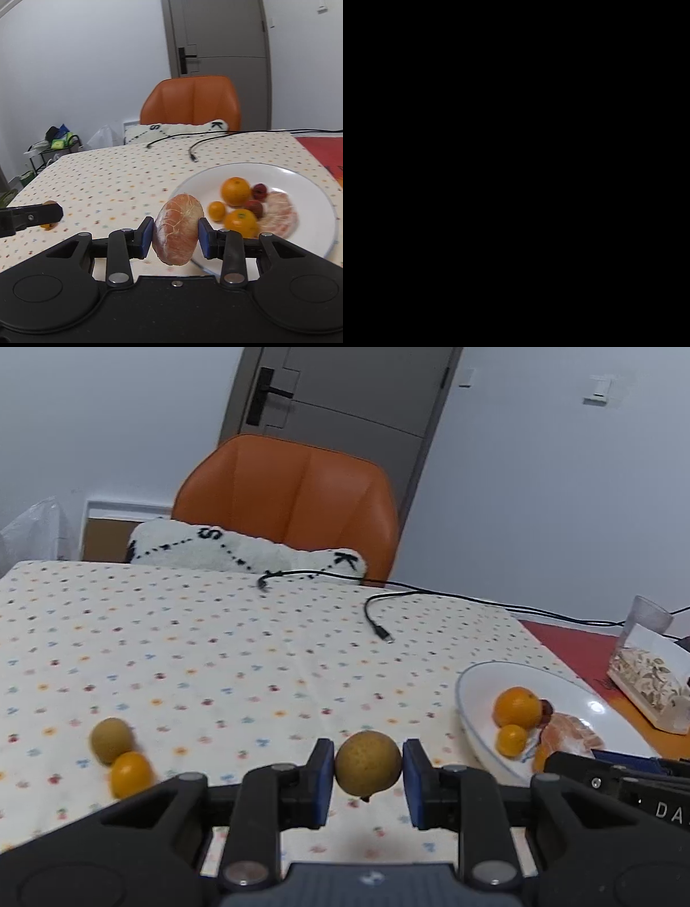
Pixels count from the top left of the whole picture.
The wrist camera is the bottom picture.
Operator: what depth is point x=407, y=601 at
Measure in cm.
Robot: roughly 59.3 cm
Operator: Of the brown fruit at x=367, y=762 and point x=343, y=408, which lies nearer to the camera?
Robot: the brown fruit at x=367, y=762
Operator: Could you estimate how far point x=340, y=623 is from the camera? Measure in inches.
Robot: roughly 18.5 in
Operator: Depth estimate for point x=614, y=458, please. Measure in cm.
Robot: roughly 93.0 cm
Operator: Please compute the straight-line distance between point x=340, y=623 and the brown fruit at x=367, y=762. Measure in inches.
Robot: roughly 13.0 in
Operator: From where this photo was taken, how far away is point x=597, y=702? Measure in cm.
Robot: roughly 37.0 cm
